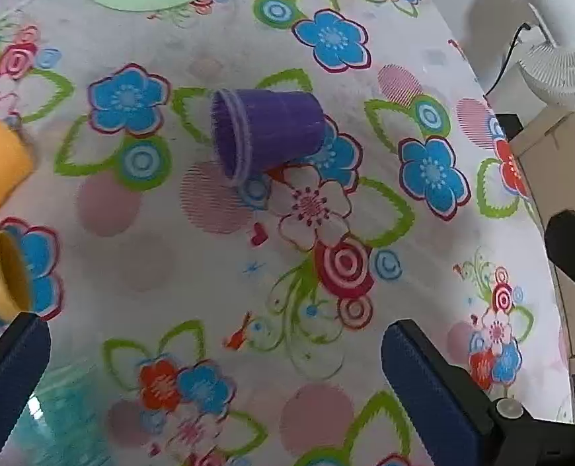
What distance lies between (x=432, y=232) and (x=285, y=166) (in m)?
0.144

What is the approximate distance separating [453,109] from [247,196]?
0.825 ft

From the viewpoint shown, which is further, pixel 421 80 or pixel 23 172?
pixel 421 80

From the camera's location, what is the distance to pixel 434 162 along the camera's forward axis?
373 mm

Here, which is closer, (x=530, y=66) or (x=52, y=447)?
(x=52, y=447)

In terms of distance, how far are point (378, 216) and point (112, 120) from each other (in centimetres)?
24.4

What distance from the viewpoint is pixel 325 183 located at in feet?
1.118

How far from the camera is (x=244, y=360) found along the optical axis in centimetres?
28.5

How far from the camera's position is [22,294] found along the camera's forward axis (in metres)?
0.256

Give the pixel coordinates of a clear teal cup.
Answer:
(71, 428)

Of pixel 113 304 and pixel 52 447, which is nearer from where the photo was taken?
pixel 52 447

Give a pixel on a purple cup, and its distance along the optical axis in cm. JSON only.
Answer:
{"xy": [266, 137], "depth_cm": 27.5}

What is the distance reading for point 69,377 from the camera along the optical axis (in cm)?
21.7

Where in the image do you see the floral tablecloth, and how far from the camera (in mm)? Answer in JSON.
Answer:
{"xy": [183, 243], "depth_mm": 300}

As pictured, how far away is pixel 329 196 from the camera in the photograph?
1.109 feet

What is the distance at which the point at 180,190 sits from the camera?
0.311 metres

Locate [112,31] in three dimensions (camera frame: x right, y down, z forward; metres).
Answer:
(-0.171, -0.205, 0.345)

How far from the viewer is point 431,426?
0.288 feet

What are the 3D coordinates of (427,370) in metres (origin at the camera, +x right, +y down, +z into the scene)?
(0.036, 0.034, 0.093)

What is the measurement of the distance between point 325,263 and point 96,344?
0.604 feet
